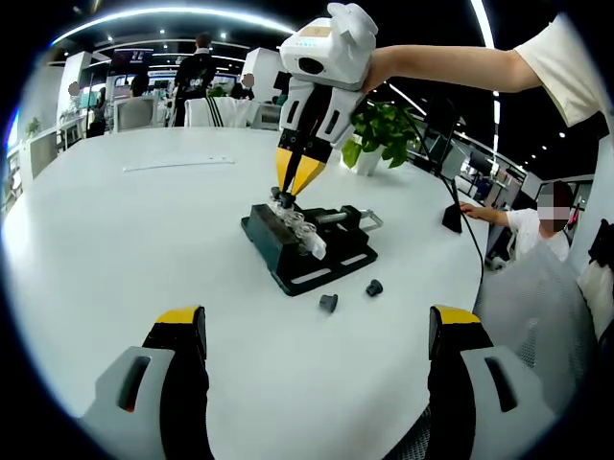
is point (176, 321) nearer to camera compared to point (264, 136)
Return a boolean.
true
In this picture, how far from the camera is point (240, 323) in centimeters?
15.4
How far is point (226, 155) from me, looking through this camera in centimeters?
53.6
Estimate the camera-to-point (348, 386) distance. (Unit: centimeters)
12.4
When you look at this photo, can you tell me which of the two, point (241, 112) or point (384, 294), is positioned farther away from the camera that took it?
point (241, 112)
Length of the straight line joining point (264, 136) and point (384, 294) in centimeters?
94.6
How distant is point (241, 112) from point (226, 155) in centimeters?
69.5
